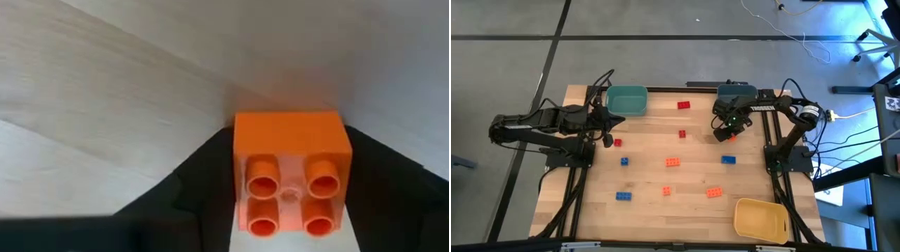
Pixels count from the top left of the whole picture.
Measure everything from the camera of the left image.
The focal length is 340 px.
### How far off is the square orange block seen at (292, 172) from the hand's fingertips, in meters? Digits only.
0.022

